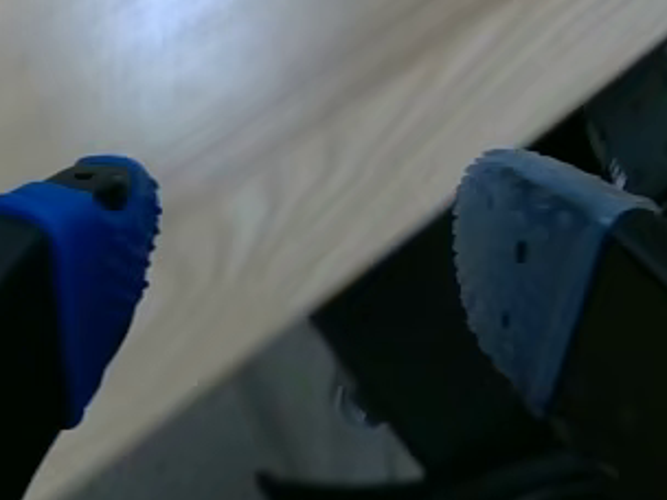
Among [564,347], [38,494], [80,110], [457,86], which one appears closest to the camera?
[564,347]

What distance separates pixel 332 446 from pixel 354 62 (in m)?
0.763

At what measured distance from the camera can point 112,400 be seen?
0.694ft

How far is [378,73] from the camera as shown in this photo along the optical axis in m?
0.250

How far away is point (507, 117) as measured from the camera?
253 millimetres

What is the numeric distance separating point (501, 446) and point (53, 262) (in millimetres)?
388

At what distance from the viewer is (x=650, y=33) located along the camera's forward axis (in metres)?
0.270

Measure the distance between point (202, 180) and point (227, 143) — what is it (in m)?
0.013

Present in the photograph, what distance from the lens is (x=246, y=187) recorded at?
9.18 inches

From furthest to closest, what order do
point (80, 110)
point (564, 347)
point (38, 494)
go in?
point (80, 110) → point (38, 494) → point (564, 347)

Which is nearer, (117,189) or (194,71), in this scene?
(117,189)

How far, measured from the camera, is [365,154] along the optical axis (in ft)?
0.793

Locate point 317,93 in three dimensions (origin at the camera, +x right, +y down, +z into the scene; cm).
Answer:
(-0.5, -4.5, 24.4)

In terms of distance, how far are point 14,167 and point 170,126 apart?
1.71 inches

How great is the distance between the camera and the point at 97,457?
209 millimetres

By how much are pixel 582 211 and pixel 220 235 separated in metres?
0.131

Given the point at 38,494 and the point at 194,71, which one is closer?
the point at 38,494

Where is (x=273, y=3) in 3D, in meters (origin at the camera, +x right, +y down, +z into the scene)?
(-0.018, -0.073, 0.250)

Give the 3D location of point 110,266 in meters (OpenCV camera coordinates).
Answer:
(-0.032, 0.002, 0.122)

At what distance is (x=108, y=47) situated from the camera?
237mm

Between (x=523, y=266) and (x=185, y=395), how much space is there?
0.115 meters

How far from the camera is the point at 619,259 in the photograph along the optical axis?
106 millimetres

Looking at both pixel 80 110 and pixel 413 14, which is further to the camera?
pixel 413 14
